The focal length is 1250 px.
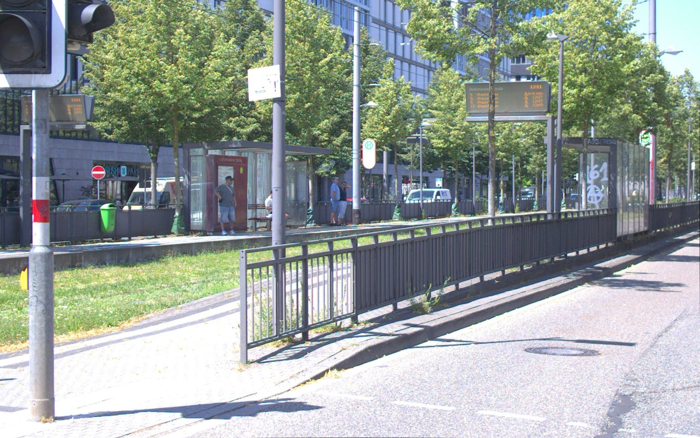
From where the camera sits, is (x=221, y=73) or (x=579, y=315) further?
(x=221, y=73)

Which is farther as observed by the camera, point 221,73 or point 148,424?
point 221,73

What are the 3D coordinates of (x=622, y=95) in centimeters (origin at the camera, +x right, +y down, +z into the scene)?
(680, -293, 3094)

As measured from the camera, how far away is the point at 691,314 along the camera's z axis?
18300 mm

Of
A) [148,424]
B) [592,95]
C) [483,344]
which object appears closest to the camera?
[148,424]

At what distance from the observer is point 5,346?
41.6ft

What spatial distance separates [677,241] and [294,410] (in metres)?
30.4

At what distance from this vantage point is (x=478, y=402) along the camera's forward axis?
9870mm

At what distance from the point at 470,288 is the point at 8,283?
960cm

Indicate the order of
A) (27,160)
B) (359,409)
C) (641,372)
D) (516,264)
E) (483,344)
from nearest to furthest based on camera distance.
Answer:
(359,409), (641,372), (483,344), (516,264), (27,160)

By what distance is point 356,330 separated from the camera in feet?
44.3

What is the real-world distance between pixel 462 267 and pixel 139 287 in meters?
7.09

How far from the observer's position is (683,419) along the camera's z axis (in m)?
9.35

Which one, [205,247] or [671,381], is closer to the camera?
[671,381]

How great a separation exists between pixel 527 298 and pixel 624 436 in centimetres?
990

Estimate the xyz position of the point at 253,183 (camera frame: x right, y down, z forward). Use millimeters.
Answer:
(-2899, -957, 38471)

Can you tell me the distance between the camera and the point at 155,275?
2472 centimetres

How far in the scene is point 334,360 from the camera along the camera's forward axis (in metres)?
11.7

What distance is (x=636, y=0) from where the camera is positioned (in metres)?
31.3

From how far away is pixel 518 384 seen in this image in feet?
35.8

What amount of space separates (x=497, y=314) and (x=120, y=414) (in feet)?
25.7

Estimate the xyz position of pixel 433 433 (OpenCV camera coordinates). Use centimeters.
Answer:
(59, 149, 859)

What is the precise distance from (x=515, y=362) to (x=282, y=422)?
406 centimetres
